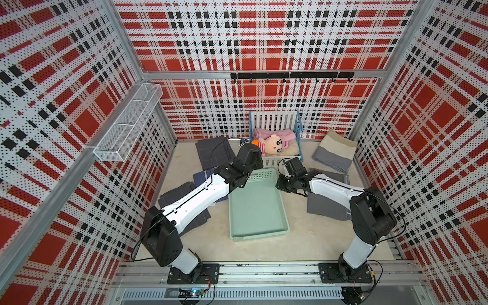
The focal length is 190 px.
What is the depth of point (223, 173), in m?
0.56
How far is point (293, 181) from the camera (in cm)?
77.2
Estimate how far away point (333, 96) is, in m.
1.05
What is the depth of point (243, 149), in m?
0.58
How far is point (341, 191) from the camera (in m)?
0.54
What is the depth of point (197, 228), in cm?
86.8
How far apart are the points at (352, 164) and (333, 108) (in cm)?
35.4
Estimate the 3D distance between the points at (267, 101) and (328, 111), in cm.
38.2
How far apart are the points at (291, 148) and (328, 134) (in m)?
0.32
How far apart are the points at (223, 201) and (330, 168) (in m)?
0.65
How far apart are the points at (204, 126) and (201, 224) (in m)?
0.63
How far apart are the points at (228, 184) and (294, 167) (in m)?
0.31
